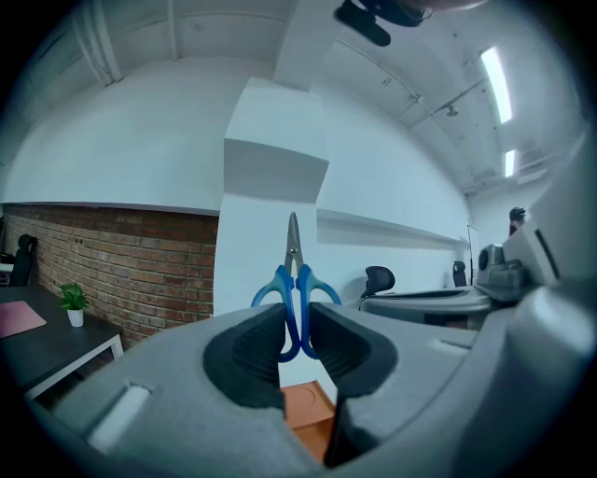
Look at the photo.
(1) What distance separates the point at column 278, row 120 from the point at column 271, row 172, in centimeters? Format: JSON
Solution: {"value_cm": 23.3}
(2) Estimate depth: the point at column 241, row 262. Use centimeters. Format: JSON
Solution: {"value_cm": 51.5}
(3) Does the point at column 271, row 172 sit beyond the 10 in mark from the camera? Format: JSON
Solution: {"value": true}
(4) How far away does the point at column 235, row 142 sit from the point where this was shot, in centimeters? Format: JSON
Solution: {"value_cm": 42.0}
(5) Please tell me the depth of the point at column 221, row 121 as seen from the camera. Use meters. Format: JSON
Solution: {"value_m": 0.628}
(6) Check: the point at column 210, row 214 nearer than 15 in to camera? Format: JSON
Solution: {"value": false}
